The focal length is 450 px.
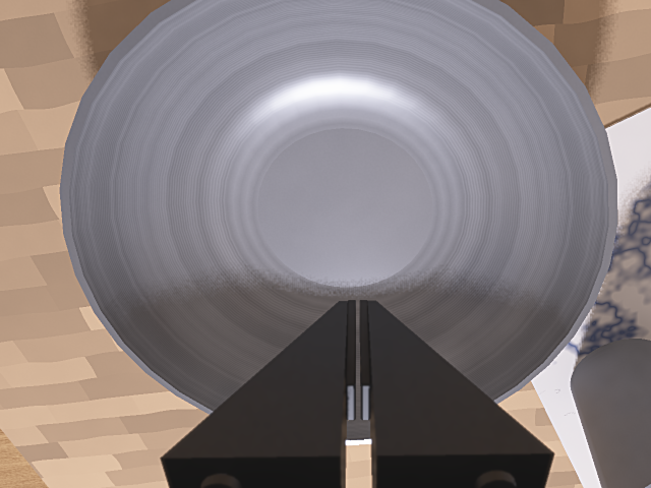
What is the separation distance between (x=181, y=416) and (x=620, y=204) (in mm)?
272

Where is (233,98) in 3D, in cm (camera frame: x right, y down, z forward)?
(-3.4, -5.5, 17.3)

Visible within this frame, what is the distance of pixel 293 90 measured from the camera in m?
0.18

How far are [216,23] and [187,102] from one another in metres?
0.04

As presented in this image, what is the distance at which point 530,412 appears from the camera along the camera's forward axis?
0.27m

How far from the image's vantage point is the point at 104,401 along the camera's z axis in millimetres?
282

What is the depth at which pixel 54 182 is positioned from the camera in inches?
8.38

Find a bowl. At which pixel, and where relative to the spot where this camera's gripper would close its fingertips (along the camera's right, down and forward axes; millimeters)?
(337, 187), offset (-3, -43, 86)

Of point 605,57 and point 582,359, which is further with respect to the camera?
point 582,359

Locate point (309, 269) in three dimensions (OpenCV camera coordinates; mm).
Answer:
(-7, 13, 220)

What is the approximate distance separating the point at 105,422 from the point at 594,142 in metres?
0.31

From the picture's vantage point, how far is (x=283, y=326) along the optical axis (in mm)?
228

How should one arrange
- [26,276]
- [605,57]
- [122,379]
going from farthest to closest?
[122,379] > [26,276] > [605,57]

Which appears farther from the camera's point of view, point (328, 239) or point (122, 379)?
point (122, 379)

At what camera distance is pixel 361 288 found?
0.733ft

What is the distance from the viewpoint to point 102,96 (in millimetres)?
142

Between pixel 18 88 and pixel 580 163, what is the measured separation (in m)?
0.22

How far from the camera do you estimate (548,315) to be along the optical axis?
181 mm
